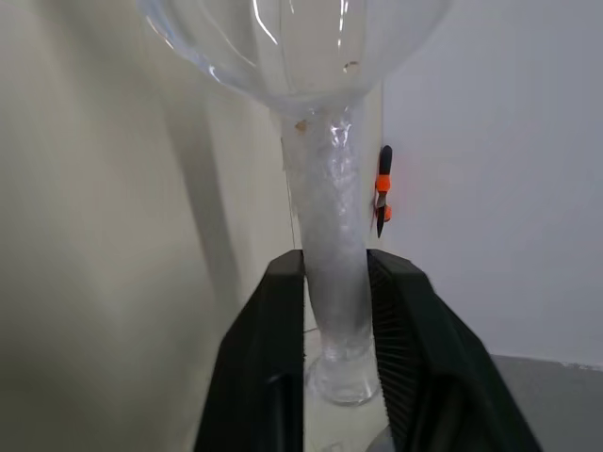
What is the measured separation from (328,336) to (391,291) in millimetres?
29

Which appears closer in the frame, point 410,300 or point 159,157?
point 410,300

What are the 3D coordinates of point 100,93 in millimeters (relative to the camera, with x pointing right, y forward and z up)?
(-43, 81, 29)

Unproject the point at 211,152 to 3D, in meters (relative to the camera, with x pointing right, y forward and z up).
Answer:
(-0.027, 0.119, 0.024)

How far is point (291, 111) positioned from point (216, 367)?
0.052m

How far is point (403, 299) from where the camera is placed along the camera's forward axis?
7.1 centimetres

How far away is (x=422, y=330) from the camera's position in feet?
0.213

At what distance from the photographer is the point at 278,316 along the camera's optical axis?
68 millimetres

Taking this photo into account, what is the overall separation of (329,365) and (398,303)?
4.0cm

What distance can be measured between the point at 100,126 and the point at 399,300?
0.073 meters

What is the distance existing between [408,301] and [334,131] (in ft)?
0.121

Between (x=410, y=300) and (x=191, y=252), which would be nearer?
(x=410, y=300)

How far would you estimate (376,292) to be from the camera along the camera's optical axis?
0.282 feet

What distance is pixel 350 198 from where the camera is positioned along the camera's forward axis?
3.21 inches

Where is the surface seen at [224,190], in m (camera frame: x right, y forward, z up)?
(-0.024, 0.127, 0.012)

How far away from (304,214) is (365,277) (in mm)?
21

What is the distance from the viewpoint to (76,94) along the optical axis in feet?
0.252

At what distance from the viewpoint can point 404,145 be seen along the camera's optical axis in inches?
20.21

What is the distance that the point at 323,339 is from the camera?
100mm

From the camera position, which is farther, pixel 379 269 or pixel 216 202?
pixel 216 202

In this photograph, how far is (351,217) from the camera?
0.083 m
